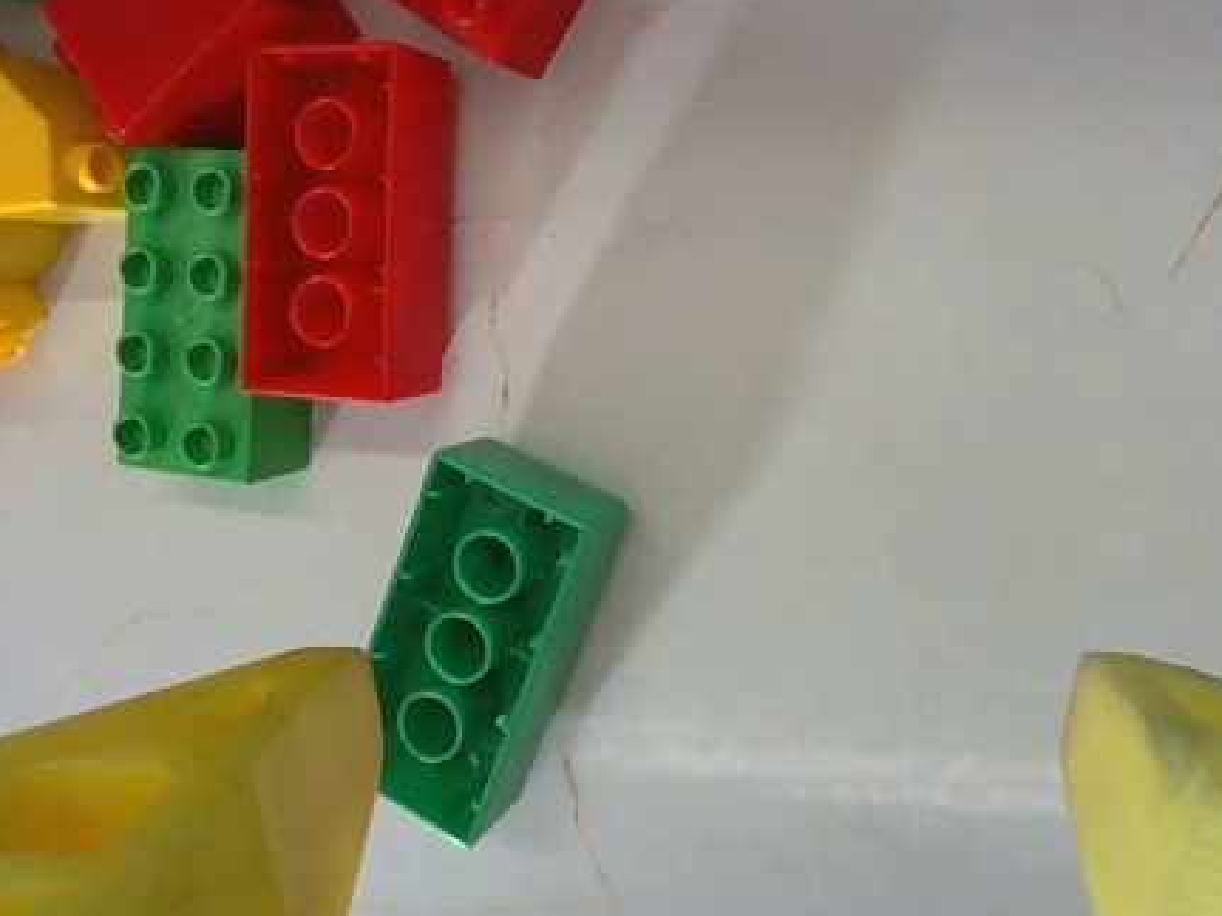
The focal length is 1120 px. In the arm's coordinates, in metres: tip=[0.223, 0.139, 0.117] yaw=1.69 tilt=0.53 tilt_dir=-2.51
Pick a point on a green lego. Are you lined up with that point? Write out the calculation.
Green lego: at (508, 540)
Spot straight below the gripper: (888, 493)
Gap right in the picture ≈ -0.061 m
Gap up in the picture ≈ -0.008 m
Picture right, in the arm's axes = (cos(yaw), sin(yaw)) = (cos(1.69), sin(1.69)) = (-0.119, 0.993)
Picture up, in the arm's axes = (-sin(yaw), cos(yaw)) = (-0.993, -0.119)
Move = gap right × picture right + gap up × picture up = -0.061 × (-0.119, 0.993) + (-0.008) × (-0.993, -0.119) = (0.015, -0.060) m
Goal = tip + move = (0.223, 0.139) + (0.015, -0.060) = (0.238, 0.079) m
Length of the move = √(0.015² + (-0.060)²) = 0.062 m
Lined up (within 0.02 m)? 0.062 ≥ 0.02, so no
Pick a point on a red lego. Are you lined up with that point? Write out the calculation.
Red lego: at (352, 123)
Spot straight below the gripper: (888, 493)
Gap right in the picture ≈ -0.092 m
Gap up in the picture ≈ 0.065 m
Picture right, in the arm's axes = (cos(yaw), sin(yaw)) = (cos(1.69), sin(1.69)) = (-0.119, 0.993)
Picture up, in the arm's axes = (-sin(yaw), cos(yaw)) = (-0.993, -0.119)
Move = gap right × picture right + gap up × picture up = -0.092 × (-0.119, 0.993) + 0.065 × (-0.993, -0.119) = (-0.054, -0.099) m
Goal = tip + move = (0.223, 0.139) + (-0.054, -0.099) = (0.169, 0.040) m
Length of the move = √((-0.054)² + (-0.099)²) = 0.113 m
Lined up (within 0.02 m)? 0.113 ≥ 0.02, so no
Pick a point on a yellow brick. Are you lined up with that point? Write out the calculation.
Yellow brick: at (24, 151)
Spot straight below the gripper: (888, 493)
Gap right in the picture ≈ -0.157 m
Gap up in the picture ≈ 0.061 m
Picture right, in the arm's axes = (cos(yaw), sin(yaw)) = (cos(1.69), sin(1.69)) = (-0.119, 0.993)
Picture up, in the arm's axes = (-sin(yaw), cos(yaw)) = (-0.993, -0.119)
Move = gap right × picture right + gap up × picture up = -0.157 × (-0.119, 0.993) + 0.061 × (-0.993, -0.119) = (-0.042, -0.163) m
Goal = tip + move = (0.223, 0.139) + (-0.042, -0.163) = (0.181, -0.024) m
Length of the move = √((-0.042)² + (-0.163)²) = 0.168 m
Lined up (within 0.02 m)? 0.168 ≥ 0.02, so no
